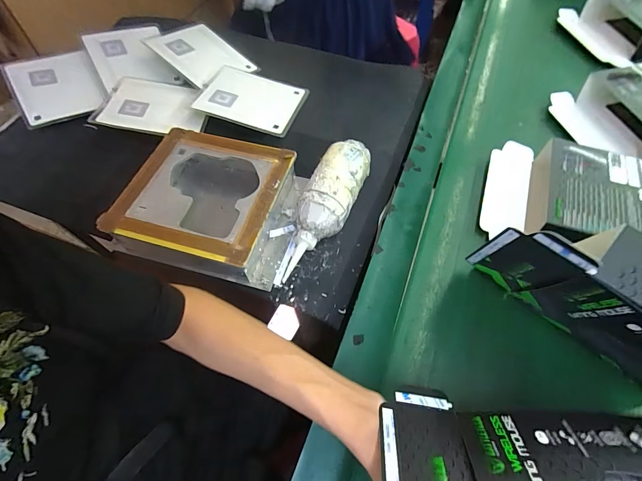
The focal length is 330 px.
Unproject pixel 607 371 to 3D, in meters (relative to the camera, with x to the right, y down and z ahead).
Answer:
(0.322, 0.147, 0.369)

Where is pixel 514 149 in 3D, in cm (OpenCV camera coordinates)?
(30.5, -14.3, 51.8)

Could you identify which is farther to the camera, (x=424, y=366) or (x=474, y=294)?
(x=474, y=294)

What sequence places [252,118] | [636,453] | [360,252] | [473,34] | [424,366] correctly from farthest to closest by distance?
[473,34] → [252,118] → [360,252] → [424,366] → [636,453]

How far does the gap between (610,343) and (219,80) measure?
0.665 m

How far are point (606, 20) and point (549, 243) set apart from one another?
762 millimetres

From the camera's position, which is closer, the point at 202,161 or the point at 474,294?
the point at 474,294

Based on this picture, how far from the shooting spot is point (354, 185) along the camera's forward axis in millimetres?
470

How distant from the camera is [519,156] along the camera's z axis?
518 mm

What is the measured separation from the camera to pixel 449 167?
0.534 m

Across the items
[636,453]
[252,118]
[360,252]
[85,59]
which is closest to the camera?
[636,453]

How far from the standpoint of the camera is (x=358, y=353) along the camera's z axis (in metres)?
0.388

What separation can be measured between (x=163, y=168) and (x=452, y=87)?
0.532 metres

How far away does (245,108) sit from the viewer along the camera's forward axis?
56.3 cm

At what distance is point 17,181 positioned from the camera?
53.8 cm

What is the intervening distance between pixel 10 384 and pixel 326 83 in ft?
2.142

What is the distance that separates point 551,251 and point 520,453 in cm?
15.7

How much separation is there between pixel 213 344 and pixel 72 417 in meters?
0.213

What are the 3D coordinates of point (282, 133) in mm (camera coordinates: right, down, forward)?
(-62, -172, 527)

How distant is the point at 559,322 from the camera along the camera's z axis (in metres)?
0.372

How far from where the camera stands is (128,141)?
22.99 inches

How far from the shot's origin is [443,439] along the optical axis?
0.263 m

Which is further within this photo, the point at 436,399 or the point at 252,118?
the point at 252,118
